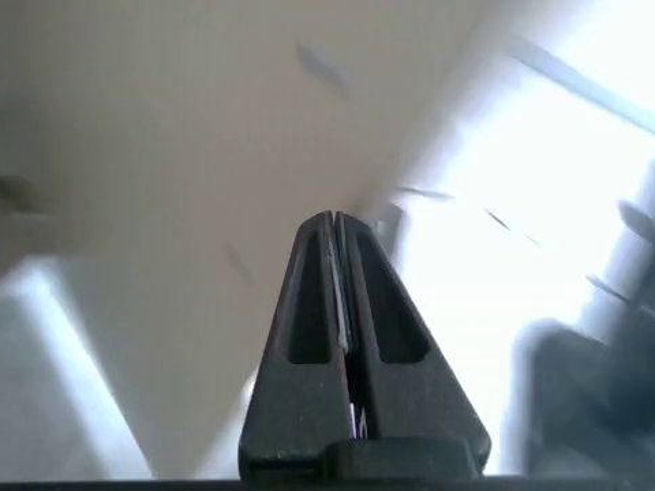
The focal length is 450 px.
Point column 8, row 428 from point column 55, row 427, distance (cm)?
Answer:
About 5.8 cm.
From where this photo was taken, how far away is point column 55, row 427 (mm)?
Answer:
About 605 mm.
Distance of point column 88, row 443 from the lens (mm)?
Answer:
About 609 mm.
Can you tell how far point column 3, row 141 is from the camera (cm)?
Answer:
About 47.1 cm.
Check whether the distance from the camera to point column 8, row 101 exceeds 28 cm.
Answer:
Yes.
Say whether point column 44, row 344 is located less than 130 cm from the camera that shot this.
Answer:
Yes.
